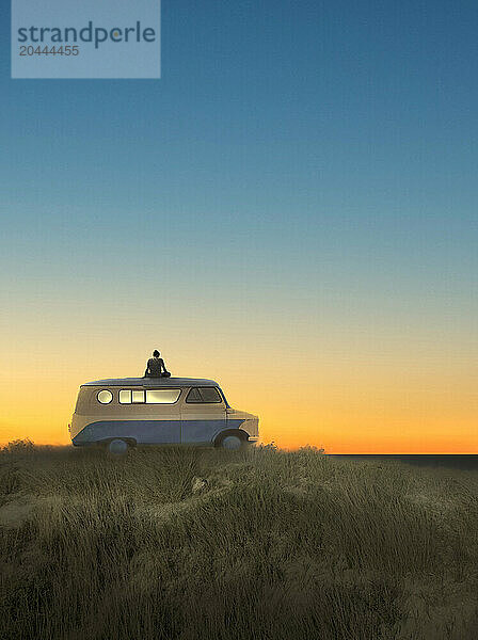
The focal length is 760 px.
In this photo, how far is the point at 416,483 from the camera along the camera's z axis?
22.2 metres

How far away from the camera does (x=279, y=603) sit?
13.4 m

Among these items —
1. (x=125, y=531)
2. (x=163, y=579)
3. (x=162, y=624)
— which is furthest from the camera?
(x=125, y=531)

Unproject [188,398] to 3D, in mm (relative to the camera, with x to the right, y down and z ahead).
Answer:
(-1495, 2313, 22547)

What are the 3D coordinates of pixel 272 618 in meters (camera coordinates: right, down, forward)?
(0.56, 4.93, 12.65)

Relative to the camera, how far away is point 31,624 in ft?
44.0

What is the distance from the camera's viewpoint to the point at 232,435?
22656 mm

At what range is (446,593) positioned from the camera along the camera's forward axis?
1427cm

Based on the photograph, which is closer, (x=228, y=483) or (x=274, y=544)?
(x=274, y=544)

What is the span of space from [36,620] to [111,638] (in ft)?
5.48

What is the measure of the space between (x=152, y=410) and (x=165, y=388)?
751 mm

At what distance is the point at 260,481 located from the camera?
20.8 meters

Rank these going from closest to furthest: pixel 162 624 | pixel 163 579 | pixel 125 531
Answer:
pixel 162 624 → pixel 163 579 → pixel 125 531

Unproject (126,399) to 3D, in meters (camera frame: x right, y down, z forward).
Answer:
(-3.31, 2.34, 22.50)

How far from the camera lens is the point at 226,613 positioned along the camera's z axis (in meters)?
13.2

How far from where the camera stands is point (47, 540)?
17797 millimetres

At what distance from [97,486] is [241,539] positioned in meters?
5.32

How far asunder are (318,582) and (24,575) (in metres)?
6.03

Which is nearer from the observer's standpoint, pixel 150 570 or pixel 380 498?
pixel 150 570

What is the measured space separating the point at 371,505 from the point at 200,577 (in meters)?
5.87

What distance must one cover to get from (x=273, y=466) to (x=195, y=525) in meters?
4.42

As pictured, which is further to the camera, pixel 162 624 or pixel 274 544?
pixel 274 544

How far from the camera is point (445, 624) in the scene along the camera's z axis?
1201cm
